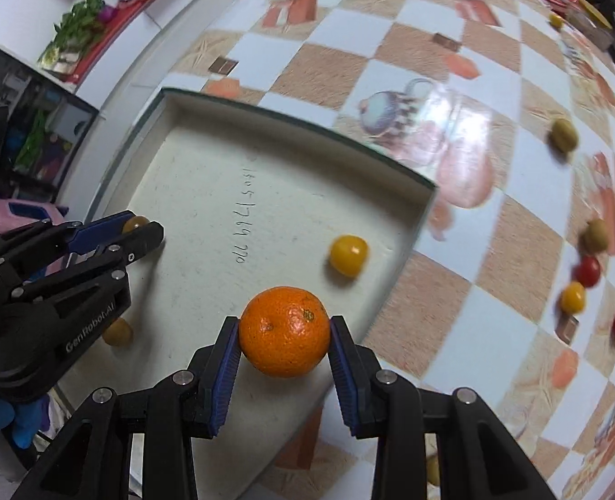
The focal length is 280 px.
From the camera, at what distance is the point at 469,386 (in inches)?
5.46

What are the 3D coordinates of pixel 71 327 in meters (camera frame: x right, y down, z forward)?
(-0.087, 0.029, 0.073)

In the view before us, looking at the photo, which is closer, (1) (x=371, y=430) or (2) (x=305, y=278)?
(1) (x=371, y=430)

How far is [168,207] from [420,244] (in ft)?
0.585

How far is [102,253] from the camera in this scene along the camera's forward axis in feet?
0.395

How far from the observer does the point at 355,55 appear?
0.614 ft

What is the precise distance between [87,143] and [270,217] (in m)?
1.471

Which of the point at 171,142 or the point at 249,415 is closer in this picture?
the point at 249,415

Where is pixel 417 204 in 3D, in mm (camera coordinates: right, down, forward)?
(64, -26, 152)

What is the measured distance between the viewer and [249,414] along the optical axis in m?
0.158

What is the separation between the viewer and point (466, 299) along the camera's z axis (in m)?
0.148

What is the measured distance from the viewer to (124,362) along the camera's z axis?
179 millimetres

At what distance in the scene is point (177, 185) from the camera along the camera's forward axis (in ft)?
0.628

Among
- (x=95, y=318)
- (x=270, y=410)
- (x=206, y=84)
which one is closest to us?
(x=95, y=318)

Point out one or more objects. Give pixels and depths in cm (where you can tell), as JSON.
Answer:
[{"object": "orange mandarin", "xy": [286, 331], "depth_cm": 9.6}, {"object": "yellow tomato", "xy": [572, 298]}]

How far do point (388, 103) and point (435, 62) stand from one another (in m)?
0.069

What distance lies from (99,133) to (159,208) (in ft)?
4.540

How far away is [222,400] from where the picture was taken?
2.75 inches
